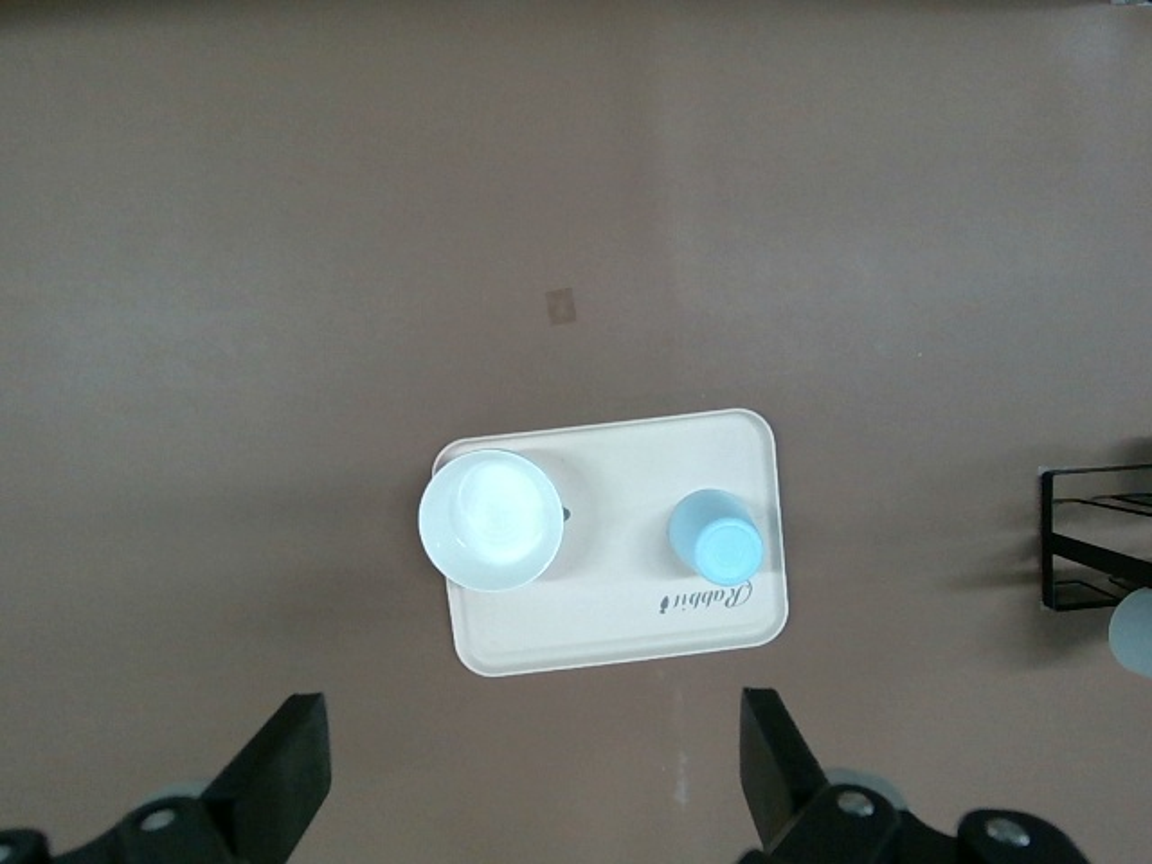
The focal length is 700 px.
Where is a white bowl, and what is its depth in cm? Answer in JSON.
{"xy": [490, 504], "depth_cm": 61.2}
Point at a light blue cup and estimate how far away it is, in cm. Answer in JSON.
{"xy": [713, 535], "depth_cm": 54.6}
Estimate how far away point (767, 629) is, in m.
0.643
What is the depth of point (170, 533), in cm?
62.6
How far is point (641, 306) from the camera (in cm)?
61.7
